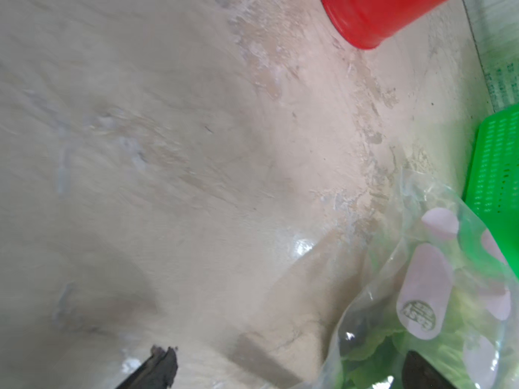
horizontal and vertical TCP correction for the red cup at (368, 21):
55 mm right / 123 mm up
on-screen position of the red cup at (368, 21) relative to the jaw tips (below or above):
above
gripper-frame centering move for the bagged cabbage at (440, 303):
97 mm right / 29 mm down
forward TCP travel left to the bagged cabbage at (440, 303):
58 mm
